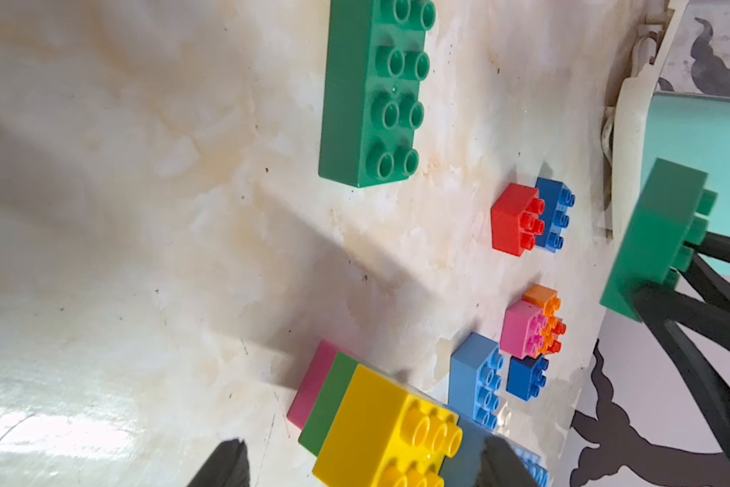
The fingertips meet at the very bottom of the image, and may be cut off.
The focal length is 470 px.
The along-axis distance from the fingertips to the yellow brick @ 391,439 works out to 1.0 in.
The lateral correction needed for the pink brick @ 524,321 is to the right.
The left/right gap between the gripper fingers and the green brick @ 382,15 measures 0.3 in right.
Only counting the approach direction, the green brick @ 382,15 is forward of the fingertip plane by 3.8 in.
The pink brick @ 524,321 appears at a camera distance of 13.9 in.
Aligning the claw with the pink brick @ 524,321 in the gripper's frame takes 4.9 in right and 5.8 in down.
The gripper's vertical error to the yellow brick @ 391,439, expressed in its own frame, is 1.0 in down.
